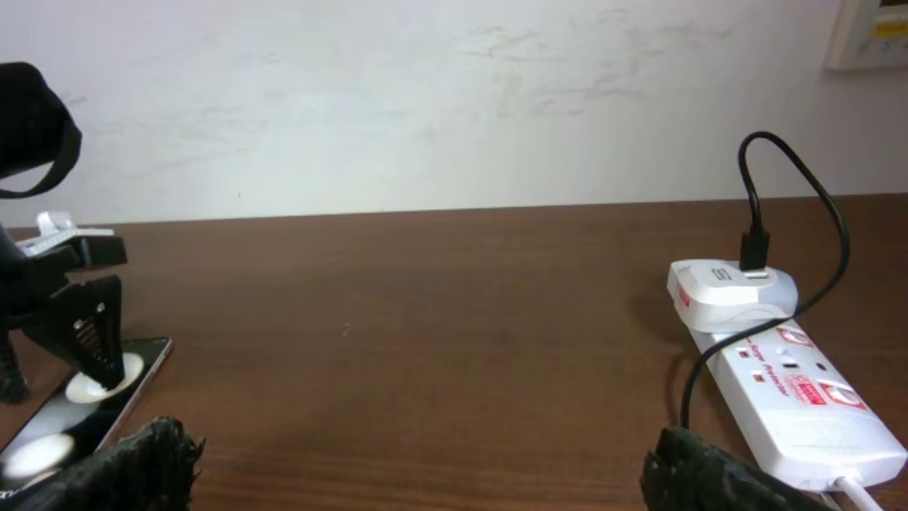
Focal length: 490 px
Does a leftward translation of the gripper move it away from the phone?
no
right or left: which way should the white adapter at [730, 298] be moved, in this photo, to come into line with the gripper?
left
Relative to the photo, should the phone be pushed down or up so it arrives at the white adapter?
up
